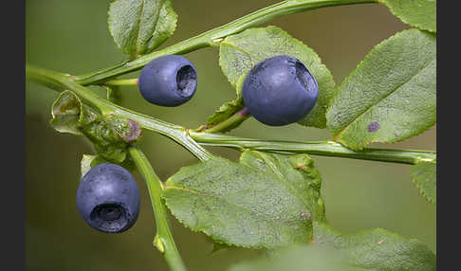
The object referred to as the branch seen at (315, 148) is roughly 2.7cm long.
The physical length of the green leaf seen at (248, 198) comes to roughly 1.7cm.
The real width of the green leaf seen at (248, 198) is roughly 1.0cm.
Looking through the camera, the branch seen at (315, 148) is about 7.8cm away.
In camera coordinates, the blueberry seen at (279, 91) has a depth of 7.1cm.
